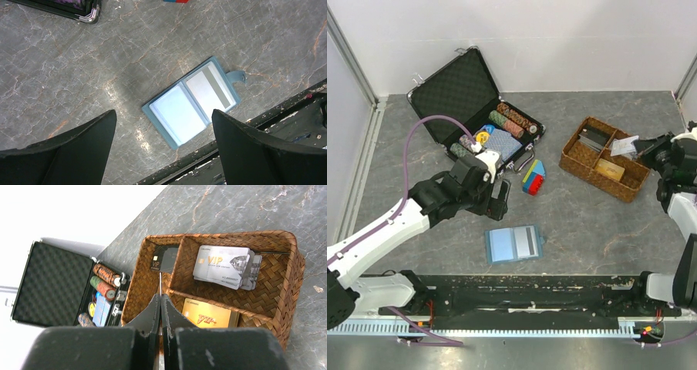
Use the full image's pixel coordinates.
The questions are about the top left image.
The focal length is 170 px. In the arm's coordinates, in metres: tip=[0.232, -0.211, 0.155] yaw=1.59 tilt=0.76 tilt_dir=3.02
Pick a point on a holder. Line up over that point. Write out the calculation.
Holder: at (191, 102)
Going straight down, the gripper lands at: (153, 93)
Error right in the image ≈ 0.067 m
Error up in the image ≈ -0.015 m
Image right, in the arm's axes = (cos(yaw), sin(yaw)) = (cos(1.59), sin(1.59)) = (-0.019, 1.000)
Image up, in the arm's axes = (-sin(yaw), cos(yaw)) = (-1.000, -0.019)
Move = error right × image right + error up × image up = 0.067 × (-0.019, 1.000) + (-0.015) × (-1.000, -0.019) = (0.014, 0.067) m
New position = tip + move = (0.232, -0.211) + (0.014, 0.067) = (0.246, -0.144) m
Length of the move = √(0.014² + 0.067²) = 0.068 m
Lined up already (within 0.02 m)? 0.068 ≥ 0.02, so no
